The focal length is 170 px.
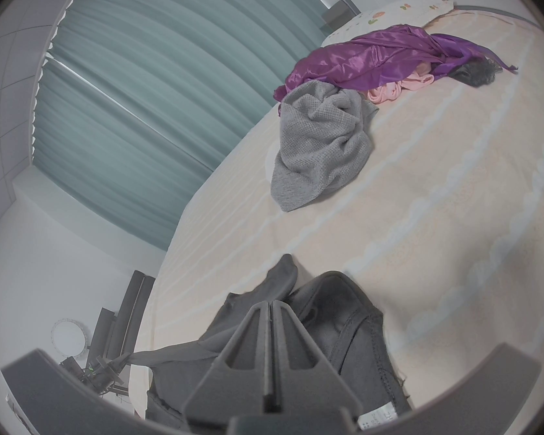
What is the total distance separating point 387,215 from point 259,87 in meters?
1.398

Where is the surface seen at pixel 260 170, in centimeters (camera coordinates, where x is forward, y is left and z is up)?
(45.9, 3.2, 13.2)

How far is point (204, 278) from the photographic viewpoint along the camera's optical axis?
1.195 feet

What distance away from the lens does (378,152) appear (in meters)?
0.197

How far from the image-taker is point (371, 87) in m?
0.225

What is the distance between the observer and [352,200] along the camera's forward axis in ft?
0.633

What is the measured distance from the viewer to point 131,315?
56.25 inches

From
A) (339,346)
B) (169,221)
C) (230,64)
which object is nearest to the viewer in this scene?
(339,346)

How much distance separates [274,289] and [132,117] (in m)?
1.808

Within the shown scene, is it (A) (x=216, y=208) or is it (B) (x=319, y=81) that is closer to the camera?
(B) (x=319, y=81)

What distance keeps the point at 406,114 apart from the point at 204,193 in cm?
99.0

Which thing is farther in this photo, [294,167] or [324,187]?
[294,167]

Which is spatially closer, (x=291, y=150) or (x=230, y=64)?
(x=291, y=150)

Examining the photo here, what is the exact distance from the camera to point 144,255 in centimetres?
200.4

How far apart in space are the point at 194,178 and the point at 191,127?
504mm

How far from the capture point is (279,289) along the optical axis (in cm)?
18.4

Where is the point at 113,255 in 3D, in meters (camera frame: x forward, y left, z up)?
(1.650, 2.092, -0.501)

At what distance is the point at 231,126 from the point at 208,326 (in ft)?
4.640

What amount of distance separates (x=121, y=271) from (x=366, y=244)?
2.664 meters

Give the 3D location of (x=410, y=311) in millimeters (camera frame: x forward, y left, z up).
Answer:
(97, -107, -72)

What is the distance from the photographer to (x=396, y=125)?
0.627ft

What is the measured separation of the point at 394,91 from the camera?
0.207m

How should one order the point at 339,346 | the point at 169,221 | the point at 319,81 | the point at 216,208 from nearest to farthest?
the point at 339,346
the point at 319,81
the point at 216,208
the point at 169,221
